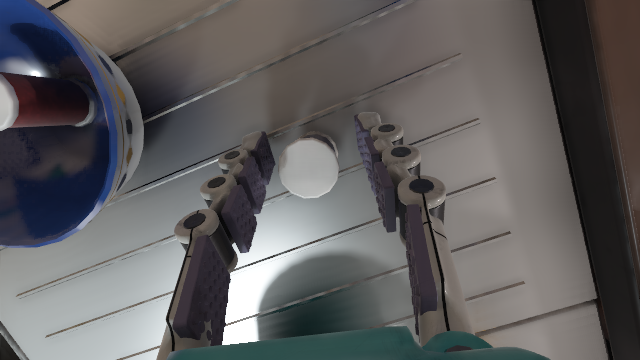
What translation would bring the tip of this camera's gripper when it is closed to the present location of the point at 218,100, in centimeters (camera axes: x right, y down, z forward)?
(-6.0, -3.7, 2.9)

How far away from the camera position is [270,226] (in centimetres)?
19.7

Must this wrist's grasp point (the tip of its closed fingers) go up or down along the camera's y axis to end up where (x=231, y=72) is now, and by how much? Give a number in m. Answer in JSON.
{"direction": "up", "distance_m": 0.053}

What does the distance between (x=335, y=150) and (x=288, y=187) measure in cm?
5.3

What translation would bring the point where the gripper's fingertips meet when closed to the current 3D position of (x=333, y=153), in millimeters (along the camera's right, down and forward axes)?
(10, 0, -16)

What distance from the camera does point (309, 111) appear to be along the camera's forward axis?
17.7cm

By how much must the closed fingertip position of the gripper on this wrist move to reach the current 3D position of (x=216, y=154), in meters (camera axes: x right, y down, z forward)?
(-0.064, -0.004, 0.038)

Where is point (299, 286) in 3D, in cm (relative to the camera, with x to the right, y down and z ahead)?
(-1.5, 7.8, 20.7)

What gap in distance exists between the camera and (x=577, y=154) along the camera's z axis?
17.5 centimetres

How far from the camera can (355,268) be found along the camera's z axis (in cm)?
20.1

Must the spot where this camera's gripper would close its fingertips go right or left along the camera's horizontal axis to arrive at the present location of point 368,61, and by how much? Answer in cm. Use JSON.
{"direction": "right", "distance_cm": 3.3}

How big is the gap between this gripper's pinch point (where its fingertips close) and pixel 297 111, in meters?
0.043

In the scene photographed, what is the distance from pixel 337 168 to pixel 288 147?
25 millimetres

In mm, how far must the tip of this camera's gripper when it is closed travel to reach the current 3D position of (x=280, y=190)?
51

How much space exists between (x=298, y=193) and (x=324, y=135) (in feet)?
0.175

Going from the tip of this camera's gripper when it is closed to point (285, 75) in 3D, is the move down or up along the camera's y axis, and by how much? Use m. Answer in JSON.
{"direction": "up", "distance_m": 0.051}

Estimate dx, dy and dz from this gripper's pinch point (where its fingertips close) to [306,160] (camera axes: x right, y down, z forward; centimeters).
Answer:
(-0.3, 0.4, -1.5)

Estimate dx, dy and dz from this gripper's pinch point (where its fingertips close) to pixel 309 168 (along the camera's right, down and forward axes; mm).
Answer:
(-1, 7, -14)

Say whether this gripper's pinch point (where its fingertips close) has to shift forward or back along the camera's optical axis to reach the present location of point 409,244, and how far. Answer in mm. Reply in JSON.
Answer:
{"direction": "back", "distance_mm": 68}

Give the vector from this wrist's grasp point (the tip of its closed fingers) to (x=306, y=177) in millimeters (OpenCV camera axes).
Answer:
(-3, 12, -13)
